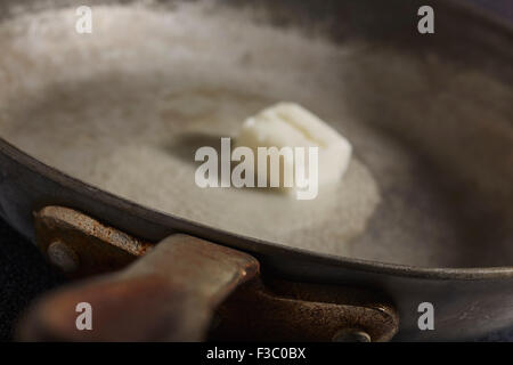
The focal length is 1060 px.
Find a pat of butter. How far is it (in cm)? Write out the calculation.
Pixel: (298, 136)
Edge pixels: (249, 118), (349, 160)
Apparent size = √((349 - 249)² + (160 - 118)²) = 108 px
True size ≈ 3.6 cm
Distance = focal length · true size / apparent size = 1060 · 3.6 / 108 = 35.3 cm
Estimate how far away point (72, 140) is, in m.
0.347
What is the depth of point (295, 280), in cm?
25.4
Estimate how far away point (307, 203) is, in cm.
34.2
